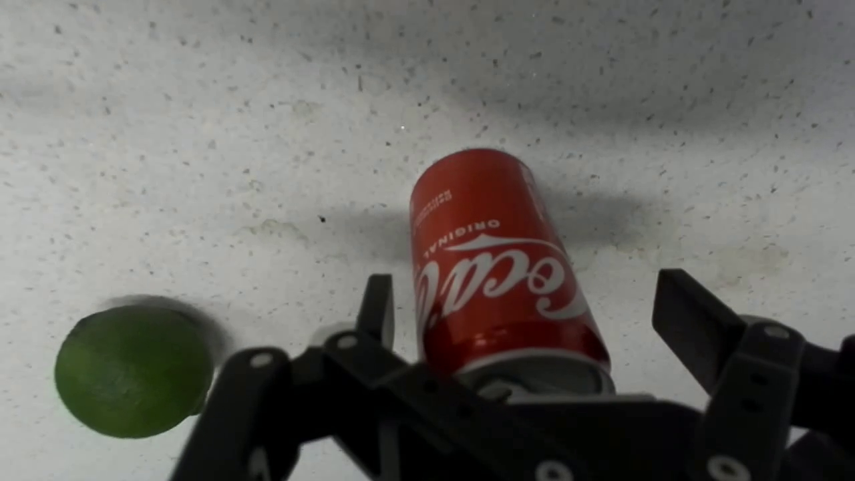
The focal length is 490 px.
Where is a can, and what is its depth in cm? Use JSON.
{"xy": [509, 335], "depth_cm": 13.4}
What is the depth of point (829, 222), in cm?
23.5
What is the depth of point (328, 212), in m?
0.213
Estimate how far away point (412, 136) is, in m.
0.192
